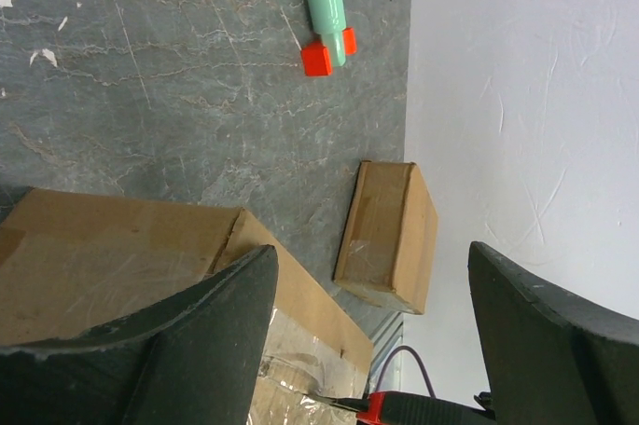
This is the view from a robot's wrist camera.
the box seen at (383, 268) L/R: Right.
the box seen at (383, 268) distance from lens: 0.47 meters.
